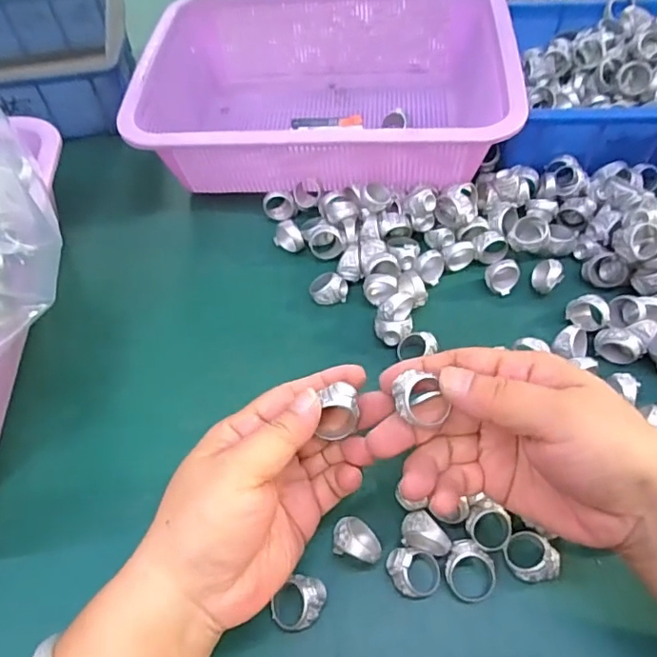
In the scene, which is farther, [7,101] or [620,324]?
[7,101]

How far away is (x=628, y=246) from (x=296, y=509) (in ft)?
0.929

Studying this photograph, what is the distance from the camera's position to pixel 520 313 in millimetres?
392

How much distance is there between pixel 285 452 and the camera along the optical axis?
0.791 feet

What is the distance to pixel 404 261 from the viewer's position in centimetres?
40.7

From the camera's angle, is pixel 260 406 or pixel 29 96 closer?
pixel 260 406

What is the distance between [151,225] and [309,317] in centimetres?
17.1

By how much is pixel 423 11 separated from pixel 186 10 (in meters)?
0.231

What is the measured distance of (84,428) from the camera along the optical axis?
0.354 meters

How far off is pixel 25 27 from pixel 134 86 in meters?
0.258

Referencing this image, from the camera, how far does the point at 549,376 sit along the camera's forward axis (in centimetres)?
24.4

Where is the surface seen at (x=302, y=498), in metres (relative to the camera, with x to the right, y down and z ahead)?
(-0.013, 0.084, 0.270)

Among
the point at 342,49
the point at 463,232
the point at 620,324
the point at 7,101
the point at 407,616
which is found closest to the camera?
the point at 407,616

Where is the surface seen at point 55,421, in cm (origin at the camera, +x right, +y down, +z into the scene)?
(-17.9, 6.1, 35.7)

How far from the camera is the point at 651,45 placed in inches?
18.31

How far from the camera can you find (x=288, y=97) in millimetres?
534

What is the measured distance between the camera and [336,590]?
0.952 feet

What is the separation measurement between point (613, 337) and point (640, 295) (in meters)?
0.050

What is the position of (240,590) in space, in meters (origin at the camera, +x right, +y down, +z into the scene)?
(-0.038, 0.112, 0.232)

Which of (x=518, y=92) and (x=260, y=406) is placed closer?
(x=260, y=406)

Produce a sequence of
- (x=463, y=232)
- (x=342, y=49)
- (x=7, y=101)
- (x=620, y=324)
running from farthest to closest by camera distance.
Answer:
(x=342, y=49) → (x=7, y=101) → (x=463, y=232) → (x=620, y=324)

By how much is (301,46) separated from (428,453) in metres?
0.464

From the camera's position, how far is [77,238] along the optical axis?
452 millimetres
